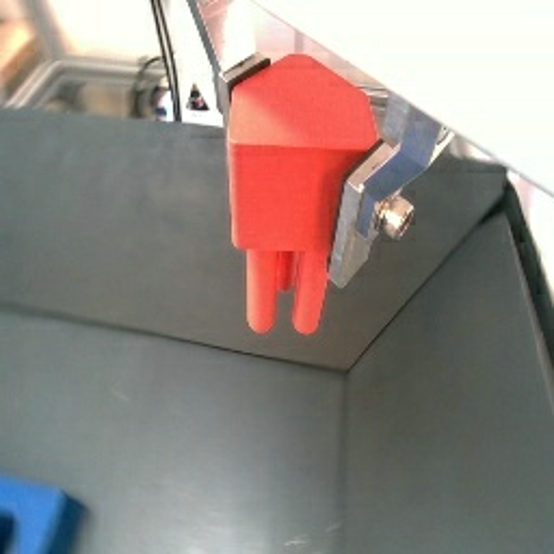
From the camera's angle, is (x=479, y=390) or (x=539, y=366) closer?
(x=539, y=366)

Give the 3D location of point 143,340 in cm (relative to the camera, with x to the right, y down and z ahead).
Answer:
(-17.1, 6.2, 45.7)

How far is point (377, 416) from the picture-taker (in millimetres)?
366

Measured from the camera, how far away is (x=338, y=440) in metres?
0.394

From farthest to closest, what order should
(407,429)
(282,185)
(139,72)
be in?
1. (139,72)
2. (407,429)
3. (282,185)

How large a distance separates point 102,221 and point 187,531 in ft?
0.982

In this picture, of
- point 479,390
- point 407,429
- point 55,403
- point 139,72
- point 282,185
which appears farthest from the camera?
point 139,72

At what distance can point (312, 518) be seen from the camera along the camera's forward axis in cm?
35.6

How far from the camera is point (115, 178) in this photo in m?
0.428

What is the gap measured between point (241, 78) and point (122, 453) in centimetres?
36.9

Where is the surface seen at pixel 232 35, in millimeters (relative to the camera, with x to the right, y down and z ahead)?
(-14, -68, 126)

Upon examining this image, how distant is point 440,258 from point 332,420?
18.9cm

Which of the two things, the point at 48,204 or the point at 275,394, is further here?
the point at 48,204

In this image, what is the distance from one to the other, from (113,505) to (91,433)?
7.2 centimetres

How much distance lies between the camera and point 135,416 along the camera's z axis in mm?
410

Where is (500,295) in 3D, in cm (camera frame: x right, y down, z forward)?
(21.7, 1.1, 31.6)

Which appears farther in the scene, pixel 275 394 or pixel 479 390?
pixel 275 394

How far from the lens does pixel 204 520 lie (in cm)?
35.7

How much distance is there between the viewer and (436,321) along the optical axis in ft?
1.176

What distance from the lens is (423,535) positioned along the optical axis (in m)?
0.286

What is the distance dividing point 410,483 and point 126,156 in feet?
1.369

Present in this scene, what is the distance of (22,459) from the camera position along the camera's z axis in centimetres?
38.8

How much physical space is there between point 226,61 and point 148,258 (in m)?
0.342
